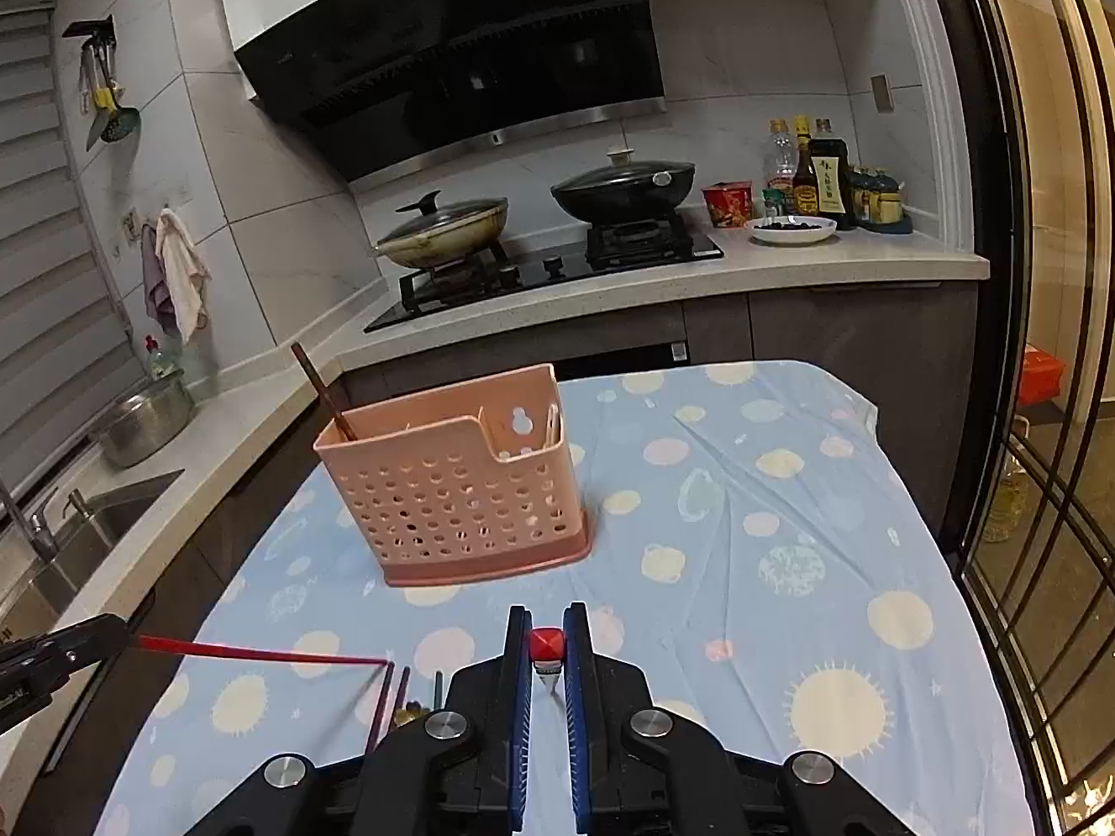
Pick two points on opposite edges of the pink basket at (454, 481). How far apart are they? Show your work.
Real size: about 15.8 cm
Edges: (429, 390), (472, 580)
Size in the image = sqrt((472 - 429)^2 + (580 - 390)^2) = 195 px
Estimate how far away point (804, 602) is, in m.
0.323
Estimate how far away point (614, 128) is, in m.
1.106
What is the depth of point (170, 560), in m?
0.546
